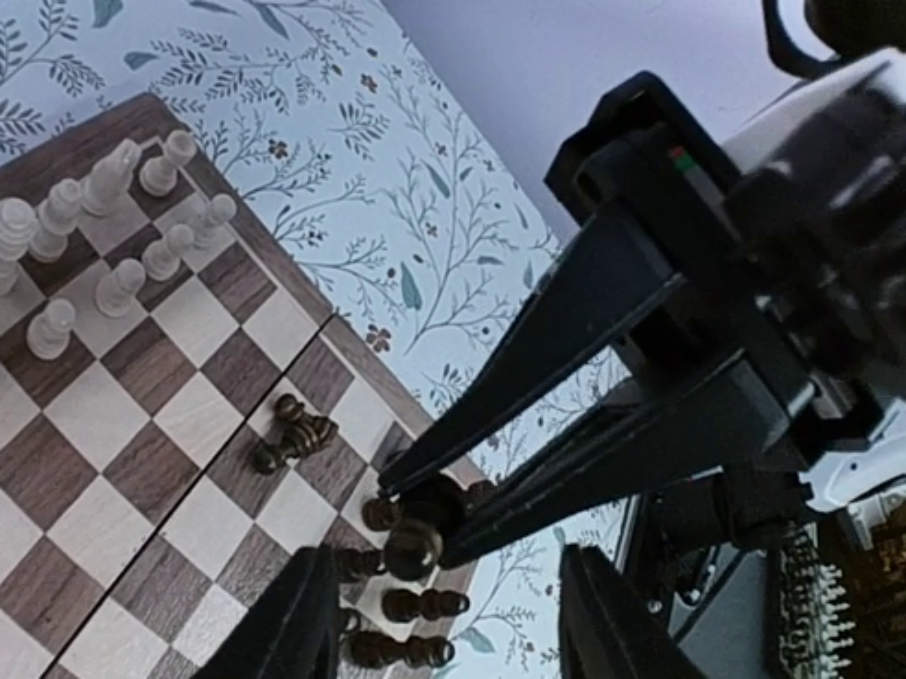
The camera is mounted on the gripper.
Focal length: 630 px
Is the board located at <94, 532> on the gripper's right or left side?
left
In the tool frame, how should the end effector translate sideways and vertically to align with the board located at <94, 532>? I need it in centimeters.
12.0 to the left; 7.3 down
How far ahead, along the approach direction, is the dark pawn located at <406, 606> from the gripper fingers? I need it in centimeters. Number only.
9.1
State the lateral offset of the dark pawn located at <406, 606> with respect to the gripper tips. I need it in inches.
0.7 to the left
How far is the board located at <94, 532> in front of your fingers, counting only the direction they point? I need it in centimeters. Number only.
5.6
